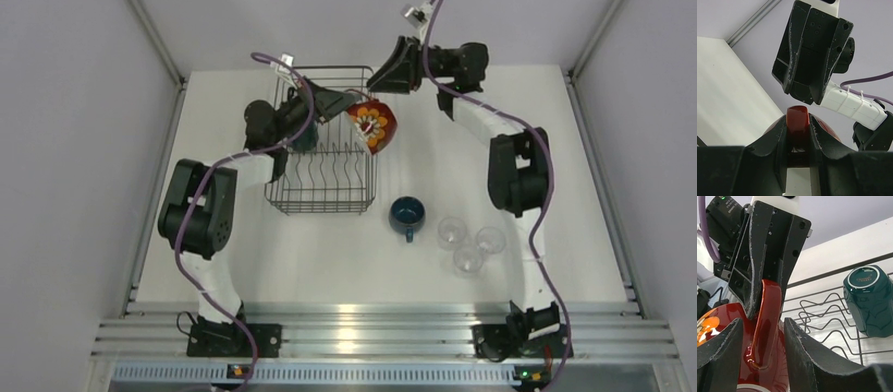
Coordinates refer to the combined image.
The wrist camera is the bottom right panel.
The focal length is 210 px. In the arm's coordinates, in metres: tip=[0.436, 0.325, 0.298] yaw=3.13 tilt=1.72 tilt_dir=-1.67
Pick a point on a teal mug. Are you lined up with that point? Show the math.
Teal mug: pixel (873, 301)
Where the gripper would land if it went straight down: (777, 337)
Error right in the image ≈ 0.098 m
Error up in the image ≈ 0.126 m
Image right, in the arm's axes = (cos(yaw), sin(yaw)) = (cos(3.13), sin(3.13)) = (-1.000, 0.012)
Image up, in the arm's axes = (-sin(yaw), cos(yaw)) = (-0.012, -1.000)
Move = error right × image right + error up × image up = 0.098 × (-1.000, 0.012) + 0.126 × (-0.012, -1.000) = (-0.100, -0.125) m
New position = tip + move = (0.436, 0.325) + (-0.100, -0.125) = (0.336, 0.200) m
Length of the move = √((-0.100)² + (-0.125)²) = 0.160 m
Lined up (within 0.02 m)? 0.160 ≥ 0.02, so no
